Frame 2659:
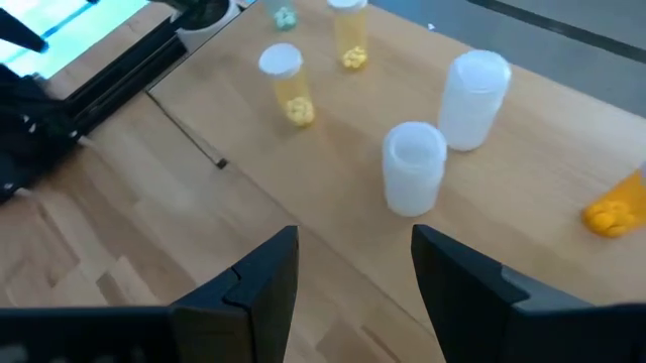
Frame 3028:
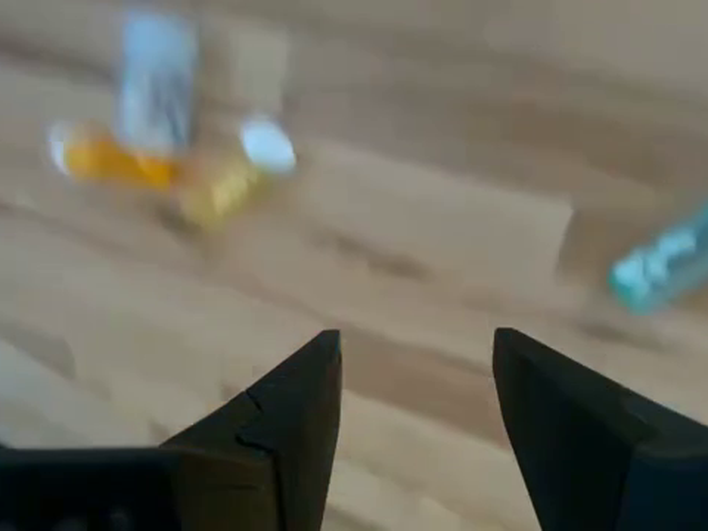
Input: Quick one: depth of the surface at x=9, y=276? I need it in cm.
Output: 35.9
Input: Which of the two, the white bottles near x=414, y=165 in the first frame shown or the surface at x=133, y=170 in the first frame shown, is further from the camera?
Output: surface at x=133, y=170 in the first frame shown
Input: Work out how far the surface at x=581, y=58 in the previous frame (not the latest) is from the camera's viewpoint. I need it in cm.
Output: 141.5
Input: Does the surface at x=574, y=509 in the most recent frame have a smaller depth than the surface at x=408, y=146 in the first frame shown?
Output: yes
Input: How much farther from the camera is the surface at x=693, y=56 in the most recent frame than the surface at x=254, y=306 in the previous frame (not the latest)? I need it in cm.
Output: 10.8
